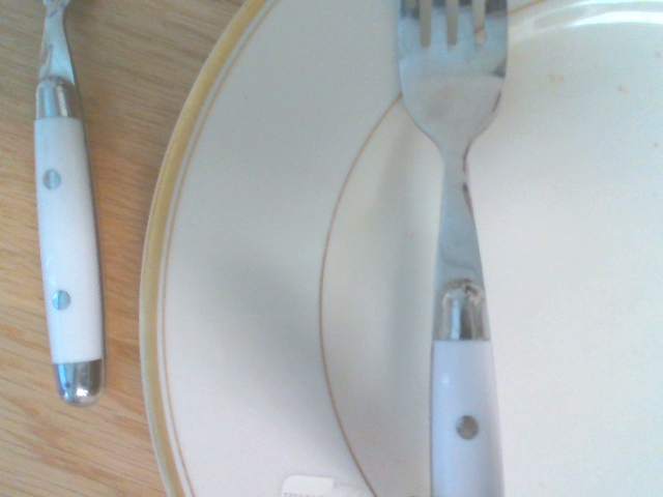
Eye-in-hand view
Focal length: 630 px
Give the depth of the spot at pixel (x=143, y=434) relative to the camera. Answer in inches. 7.2
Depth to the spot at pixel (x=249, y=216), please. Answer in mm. 164
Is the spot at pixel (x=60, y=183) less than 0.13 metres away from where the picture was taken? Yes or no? no
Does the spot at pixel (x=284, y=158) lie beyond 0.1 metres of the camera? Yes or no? yes
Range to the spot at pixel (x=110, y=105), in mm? 185
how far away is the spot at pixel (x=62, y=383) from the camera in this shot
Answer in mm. 172
